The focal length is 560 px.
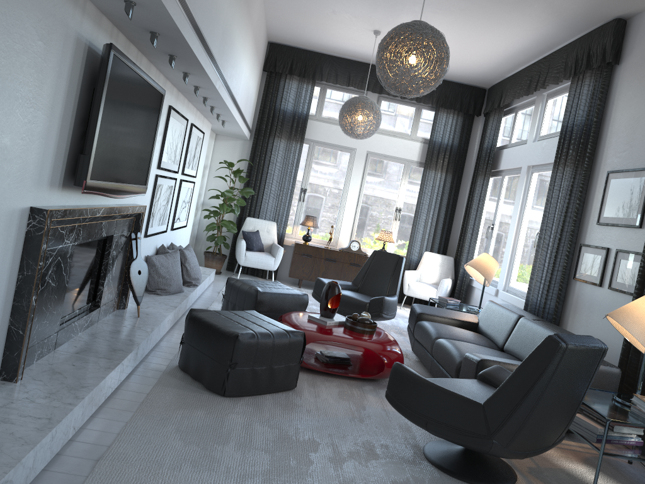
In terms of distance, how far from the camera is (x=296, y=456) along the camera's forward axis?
258 centimetres

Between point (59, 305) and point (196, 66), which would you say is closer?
point (59, 305)

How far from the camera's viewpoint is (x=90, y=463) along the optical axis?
2183 millimetres

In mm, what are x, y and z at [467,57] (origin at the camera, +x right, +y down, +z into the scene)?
(1787, -1992, 6868)

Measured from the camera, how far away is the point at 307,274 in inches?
301

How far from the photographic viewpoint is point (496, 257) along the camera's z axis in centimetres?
700

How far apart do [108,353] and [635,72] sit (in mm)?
4559

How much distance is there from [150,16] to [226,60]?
6.02 feet

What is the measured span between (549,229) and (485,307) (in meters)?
1.05

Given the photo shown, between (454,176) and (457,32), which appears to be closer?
(457,32)

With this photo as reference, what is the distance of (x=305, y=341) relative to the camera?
3.50 meters

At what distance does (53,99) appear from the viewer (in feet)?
7.94

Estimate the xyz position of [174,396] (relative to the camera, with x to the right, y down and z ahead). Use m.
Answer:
(-0.80, 0.95, 3.01)

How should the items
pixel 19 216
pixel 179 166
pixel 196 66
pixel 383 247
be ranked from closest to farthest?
pixel 19 216 < pixel 196 66 < pixel 179 166 < pixel 383 247

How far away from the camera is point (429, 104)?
8.17m

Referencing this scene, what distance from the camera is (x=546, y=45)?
19.5ft

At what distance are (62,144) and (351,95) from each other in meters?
5.92

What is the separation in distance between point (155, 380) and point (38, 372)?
29.1 inches

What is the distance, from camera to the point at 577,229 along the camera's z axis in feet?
16.4

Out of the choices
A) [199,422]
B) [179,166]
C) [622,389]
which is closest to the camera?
[199,422]

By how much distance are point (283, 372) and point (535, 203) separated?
400 cm

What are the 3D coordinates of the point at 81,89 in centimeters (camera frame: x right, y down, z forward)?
(-116, -63, 270)

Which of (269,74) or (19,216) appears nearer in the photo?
(19,216)
